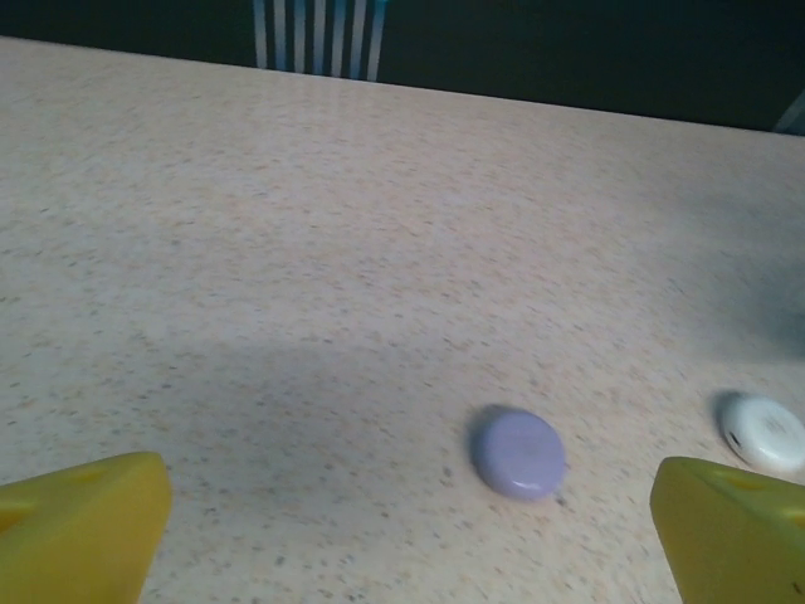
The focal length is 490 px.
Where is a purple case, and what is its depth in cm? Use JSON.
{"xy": [518, 453], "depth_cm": 26.0}
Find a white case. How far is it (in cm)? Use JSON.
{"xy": [765, 432], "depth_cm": 29.3}
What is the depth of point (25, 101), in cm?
40.0
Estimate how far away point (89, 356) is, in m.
0.274
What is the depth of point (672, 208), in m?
0.458
